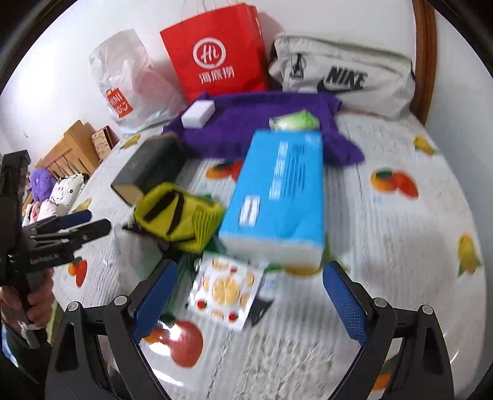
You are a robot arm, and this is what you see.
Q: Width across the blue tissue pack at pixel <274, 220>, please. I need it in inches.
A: 3 in
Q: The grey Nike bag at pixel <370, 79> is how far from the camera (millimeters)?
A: 268 mm
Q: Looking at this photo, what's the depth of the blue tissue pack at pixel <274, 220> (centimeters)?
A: 15 cm
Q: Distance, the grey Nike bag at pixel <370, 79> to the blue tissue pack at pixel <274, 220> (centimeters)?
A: 38 cm
